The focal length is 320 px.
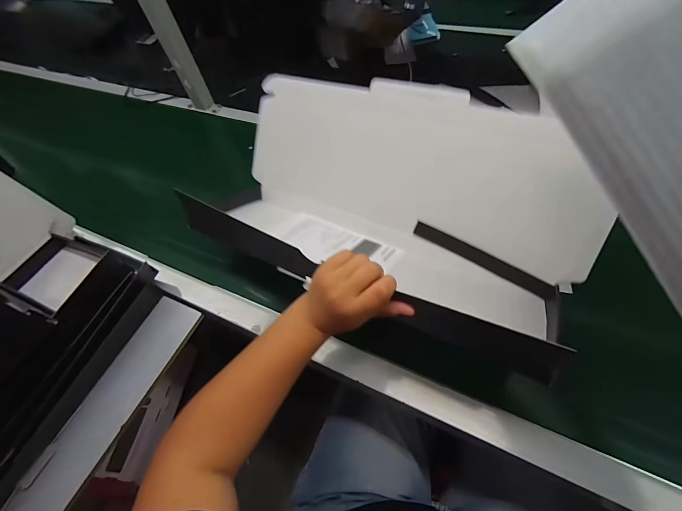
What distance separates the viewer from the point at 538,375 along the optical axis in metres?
0.46

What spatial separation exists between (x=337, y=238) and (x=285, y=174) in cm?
17.0

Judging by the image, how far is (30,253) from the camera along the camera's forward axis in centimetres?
47.6

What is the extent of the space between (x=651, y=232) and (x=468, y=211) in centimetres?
28.9

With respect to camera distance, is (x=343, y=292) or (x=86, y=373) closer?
(x=343, y=292)

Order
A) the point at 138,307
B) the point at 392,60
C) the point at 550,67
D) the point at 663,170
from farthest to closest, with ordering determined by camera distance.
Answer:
the point at 392,60, the point at 138,307, the point at 550,67, the point at 663,170

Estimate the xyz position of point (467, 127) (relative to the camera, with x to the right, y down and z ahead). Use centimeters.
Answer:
(18.2, -18.5, 45.5)

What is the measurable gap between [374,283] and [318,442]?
0.40 meters

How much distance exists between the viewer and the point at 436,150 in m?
0.48

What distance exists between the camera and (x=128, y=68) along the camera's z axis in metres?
1.13

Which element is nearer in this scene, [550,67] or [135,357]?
[550,67]

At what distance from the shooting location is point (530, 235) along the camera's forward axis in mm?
435

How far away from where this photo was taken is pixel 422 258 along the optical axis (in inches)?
19.22

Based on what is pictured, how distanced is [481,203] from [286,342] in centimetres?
34.3

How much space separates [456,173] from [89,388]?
607mm

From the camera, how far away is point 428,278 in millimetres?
483

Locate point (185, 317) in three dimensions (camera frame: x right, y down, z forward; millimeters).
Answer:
(-252, 101, 524)

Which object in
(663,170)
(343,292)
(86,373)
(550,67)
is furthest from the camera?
(86,373)

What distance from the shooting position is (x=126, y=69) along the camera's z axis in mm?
1128

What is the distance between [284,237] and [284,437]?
512mm

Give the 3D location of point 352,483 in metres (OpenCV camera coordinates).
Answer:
(0.018, 0.342, 0.482)

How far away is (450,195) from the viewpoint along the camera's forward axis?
49.2 centimetres

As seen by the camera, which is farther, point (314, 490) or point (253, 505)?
point (253, 505)
